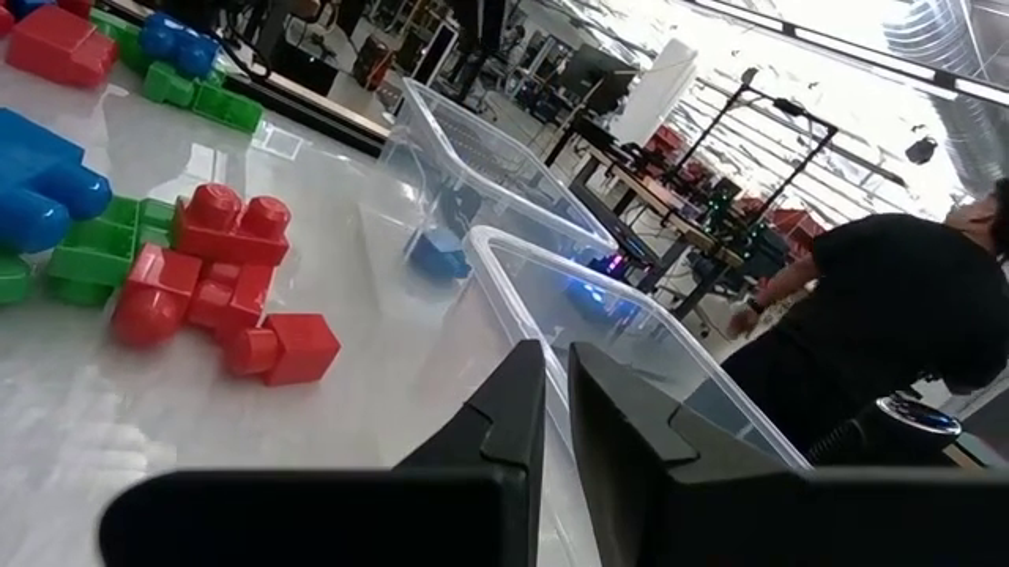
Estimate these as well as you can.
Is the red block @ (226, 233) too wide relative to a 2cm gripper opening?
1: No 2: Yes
2
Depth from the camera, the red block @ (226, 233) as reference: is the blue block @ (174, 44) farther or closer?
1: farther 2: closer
1
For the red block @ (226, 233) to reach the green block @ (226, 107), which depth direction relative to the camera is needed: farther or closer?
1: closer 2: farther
2
